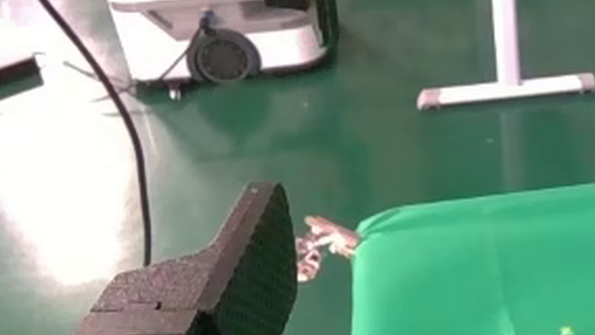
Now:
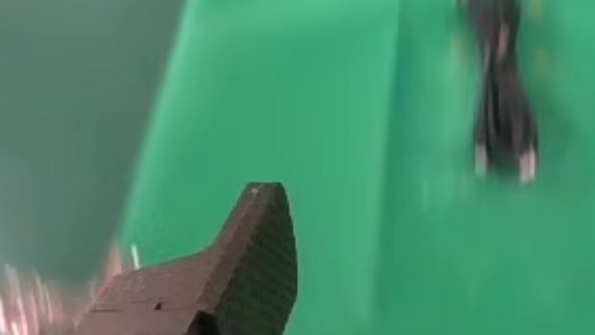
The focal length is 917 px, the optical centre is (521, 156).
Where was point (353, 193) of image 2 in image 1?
out of view
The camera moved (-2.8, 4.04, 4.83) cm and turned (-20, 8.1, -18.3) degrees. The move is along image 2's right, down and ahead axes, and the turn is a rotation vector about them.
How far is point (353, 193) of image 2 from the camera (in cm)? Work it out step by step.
Same point in image 1: out of view, so can't triangulate
Depth by eye ≈ 62.5 cm
